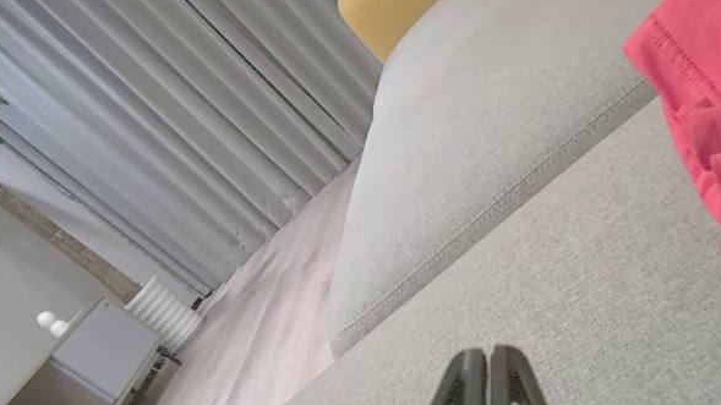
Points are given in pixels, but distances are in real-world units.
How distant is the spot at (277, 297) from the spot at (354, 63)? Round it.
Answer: 1.6m.
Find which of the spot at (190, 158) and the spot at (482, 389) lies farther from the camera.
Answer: The spot at (190, 158).
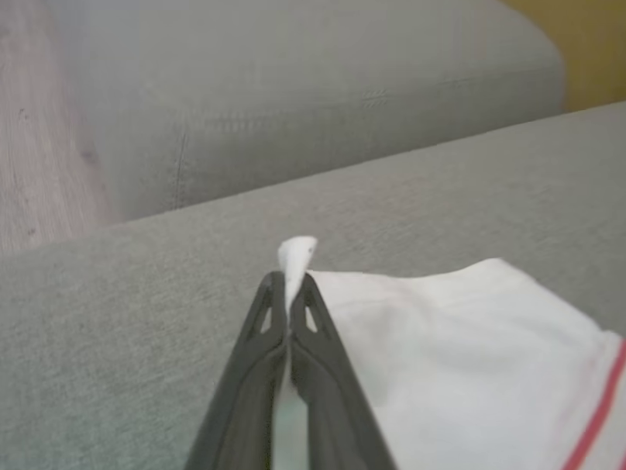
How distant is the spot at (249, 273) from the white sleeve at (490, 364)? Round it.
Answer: 0.1m.
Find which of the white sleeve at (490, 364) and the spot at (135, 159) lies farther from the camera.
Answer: The spot at (135, 159).
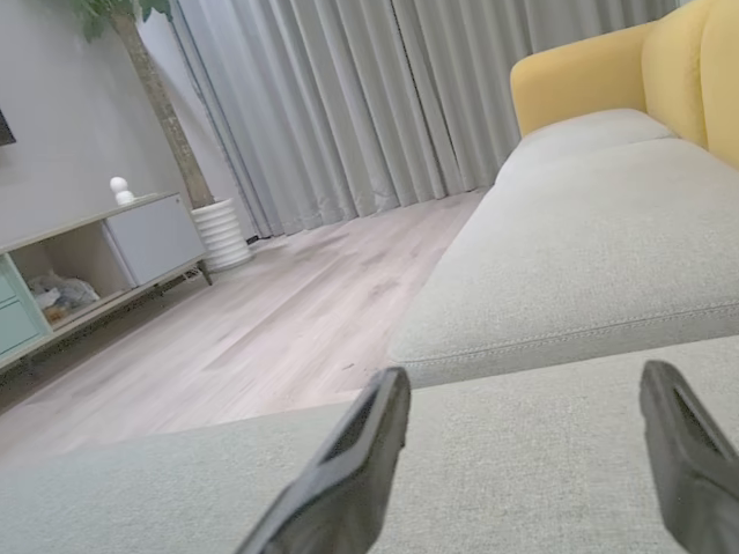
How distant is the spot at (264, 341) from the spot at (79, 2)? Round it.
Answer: 2.1m.
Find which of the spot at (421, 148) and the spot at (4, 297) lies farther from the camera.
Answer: The spot at (421, 148).
